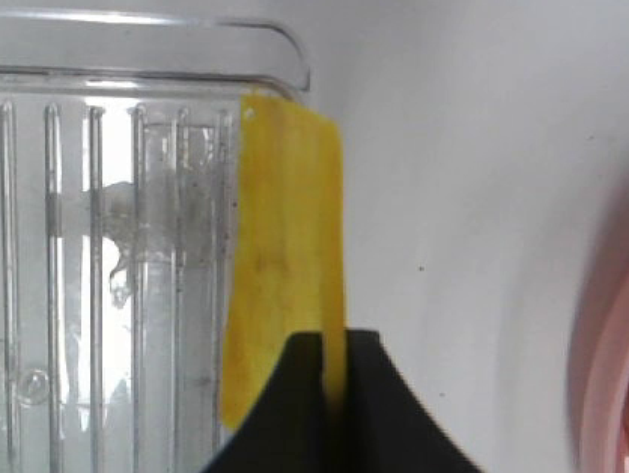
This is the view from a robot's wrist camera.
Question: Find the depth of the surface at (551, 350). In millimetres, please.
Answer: Maybe 231 mm.

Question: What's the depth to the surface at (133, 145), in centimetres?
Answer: I'd estimate 20.1 cm.

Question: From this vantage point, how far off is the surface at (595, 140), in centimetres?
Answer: That's 21.8 cm.

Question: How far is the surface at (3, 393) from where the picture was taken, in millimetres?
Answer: Roughly 212 mm.

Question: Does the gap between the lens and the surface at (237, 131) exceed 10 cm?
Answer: yes

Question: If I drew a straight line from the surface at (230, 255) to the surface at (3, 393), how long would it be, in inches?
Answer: Roughly 2.9 in.

